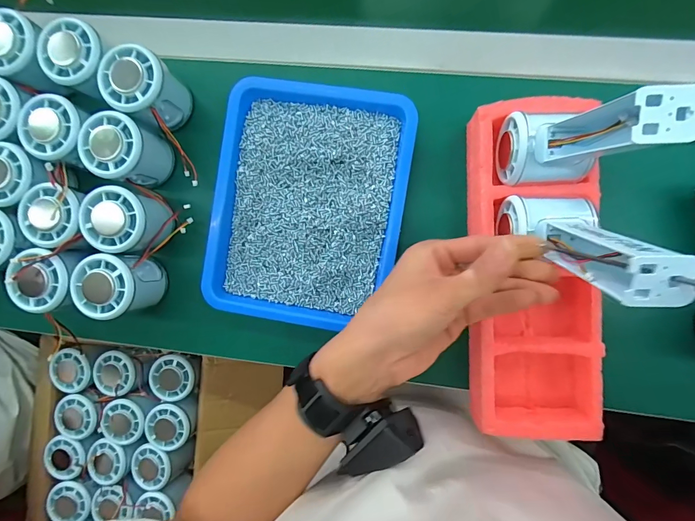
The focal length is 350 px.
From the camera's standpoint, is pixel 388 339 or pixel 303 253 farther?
pixel 303 253

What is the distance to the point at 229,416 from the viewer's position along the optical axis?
0.448 meters

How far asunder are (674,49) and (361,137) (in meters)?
0.288

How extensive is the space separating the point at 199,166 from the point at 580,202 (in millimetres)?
352

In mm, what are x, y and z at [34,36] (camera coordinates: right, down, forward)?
(-274, -197, 307)

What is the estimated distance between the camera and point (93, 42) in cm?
30.0

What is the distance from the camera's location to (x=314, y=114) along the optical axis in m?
0.328

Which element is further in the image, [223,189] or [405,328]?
[223,189]

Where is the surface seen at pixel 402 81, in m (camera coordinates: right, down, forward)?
(0.055, -0.178, 0.347)

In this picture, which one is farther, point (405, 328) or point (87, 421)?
point (87, 421)

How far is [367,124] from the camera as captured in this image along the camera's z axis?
323mm

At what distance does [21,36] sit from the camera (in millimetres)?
303

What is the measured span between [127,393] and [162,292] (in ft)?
0.626

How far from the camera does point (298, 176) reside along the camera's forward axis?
334 millimetres

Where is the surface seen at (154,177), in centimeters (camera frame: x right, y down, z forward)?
(-18.9, -8.1, 34.2)

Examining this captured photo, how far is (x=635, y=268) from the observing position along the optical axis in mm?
168

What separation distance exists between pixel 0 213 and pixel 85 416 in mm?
271

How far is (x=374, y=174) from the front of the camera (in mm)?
319

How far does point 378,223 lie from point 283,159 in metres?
0.108

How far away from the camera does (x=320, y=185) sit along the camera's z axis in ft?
1.093

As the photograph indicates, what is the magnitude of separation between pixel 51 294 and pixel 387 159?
0.321m

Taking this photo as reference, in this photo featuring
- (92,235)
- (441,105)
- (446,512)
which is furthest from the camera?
(441,105)

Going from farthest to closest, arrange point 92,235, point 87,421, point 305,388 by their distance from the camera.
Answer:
point 87,421
point 92,235
point 305,388
